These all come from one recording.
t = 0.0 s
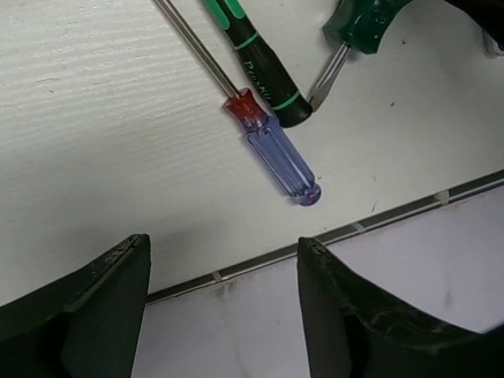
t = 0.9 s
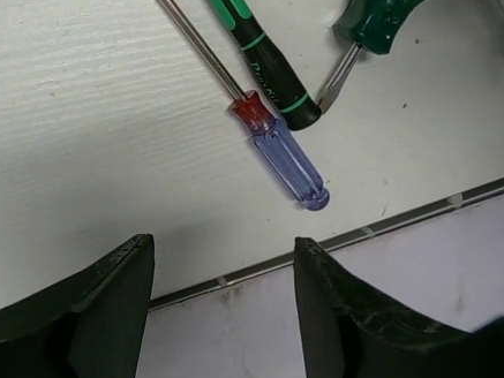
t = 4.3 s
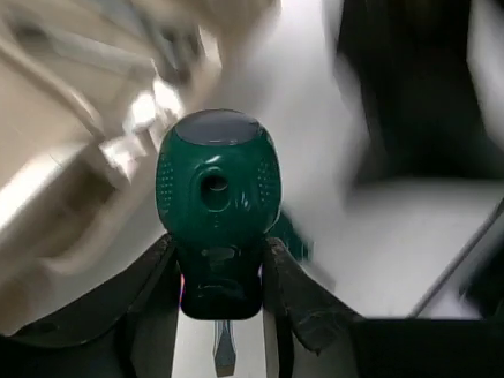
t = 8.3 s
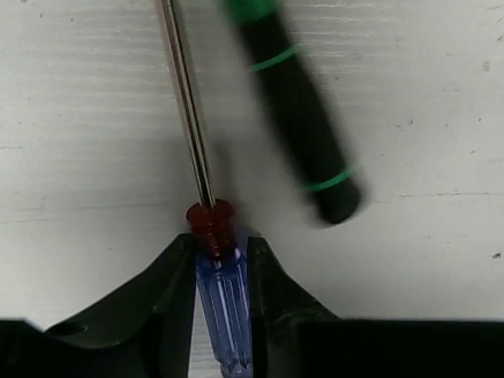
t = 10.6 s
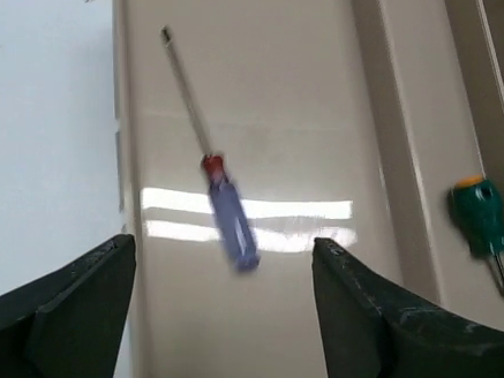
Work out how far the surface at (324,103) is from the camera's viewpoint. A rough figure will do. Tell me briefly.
About 30 cm.
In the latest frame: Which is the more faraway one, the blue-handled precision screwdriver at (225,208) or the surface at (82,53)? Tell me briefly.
the surface at (82,53)
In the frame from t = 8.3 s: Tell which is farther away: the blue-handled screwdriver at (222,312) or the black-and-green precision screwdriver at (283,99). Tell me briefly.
Probably the black-and-green precision screwdriver.
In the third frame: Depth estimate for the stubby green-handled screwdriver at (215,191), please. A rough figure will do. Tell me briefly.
11 cm from the camera.
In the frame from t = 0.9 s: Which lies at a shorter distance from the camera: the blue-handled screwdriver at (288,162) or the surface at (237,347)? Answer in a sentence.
It looks like the blue-handled screwdriver at (288,162) is nearer.
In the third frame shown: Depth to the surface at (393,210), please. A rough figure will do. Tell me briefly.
About 38 cm.
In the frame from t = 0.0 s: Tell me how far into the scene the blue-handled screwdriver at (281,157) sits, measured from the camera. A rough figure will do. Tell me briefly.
Depth: 24 cm.
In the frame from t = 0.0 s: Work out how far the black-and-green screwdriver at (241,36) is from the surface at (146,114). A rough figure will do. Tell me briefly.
Approximately 6 cm.
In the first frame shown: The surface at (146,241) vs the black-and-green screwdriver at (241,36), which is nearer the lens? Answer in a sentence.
That would be the surface at (146,241).
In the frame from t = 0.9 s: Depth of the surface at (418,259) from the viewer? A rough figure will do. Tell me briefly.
Maybe 30 cm.
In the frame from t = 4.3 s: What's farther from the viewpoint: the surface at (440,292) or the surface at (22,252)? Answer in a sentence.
The surface at (440,292), it's more distant.
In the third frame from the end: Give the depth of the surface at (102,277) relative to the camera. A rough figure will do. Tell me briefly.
Estimated at 34 cm.
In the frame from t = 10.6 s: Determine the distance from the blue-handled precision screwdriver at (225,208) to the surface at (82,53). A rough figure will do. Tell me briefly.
About 34 cm apart.
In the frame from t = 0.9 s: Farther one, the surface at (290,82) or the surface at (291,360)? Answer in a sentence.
The surface at (291,360) sits farther back.
